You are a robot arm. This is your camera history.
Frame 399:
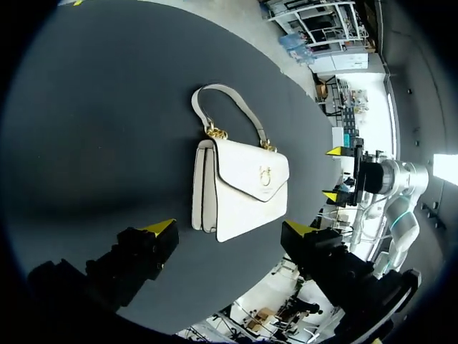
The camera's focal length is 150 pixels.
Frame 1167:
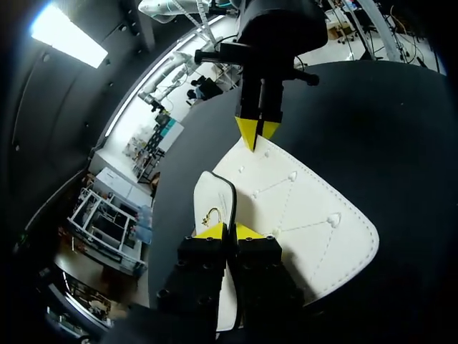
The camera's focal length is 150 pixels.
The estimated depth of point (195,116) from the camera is 1.347 metres.
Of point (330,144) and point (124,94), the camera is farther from point (124,94).
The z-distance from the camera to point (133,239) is 2.954 metres.
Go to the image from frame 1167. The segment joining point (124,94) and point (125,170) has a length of 2.615 metres.
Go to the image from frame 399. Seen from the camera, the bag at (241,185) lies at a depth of 0.212 metres.
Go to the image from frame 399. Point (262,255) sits 0.388 metres from the camera.
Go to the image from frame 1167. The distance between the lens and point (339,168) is 0.131 metres.
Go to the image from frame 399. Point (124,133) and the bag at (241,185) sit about 0.170 metres from each other.
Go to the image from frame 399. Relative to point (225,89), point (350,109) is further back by 2.999 metres.
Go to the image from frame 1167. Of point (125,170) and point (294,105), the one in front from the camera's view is point (294,105).
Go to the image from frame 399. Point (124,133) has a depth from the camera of 0.148 metres.
